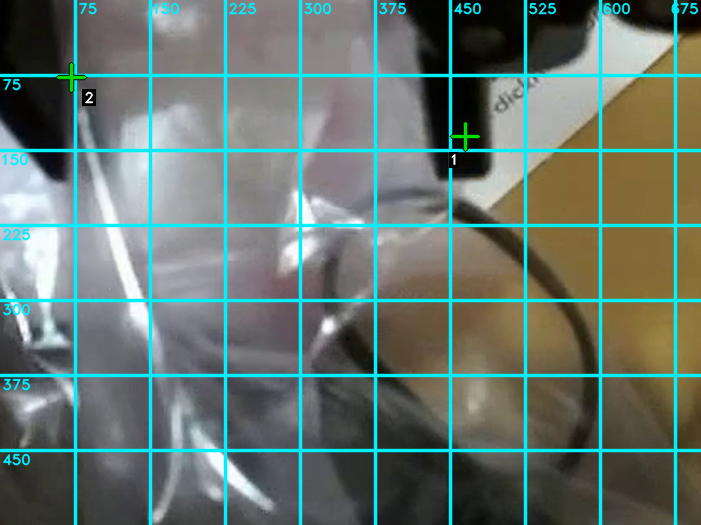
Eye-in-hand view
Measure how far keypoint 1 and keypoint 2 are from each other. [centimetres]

Approx. 5.3 centimetres

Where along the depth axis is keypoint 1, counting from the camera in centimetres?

Approx. 14.9 centimetres

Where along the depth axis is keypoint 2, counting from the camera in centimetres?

Approx. 16.4 centimetres

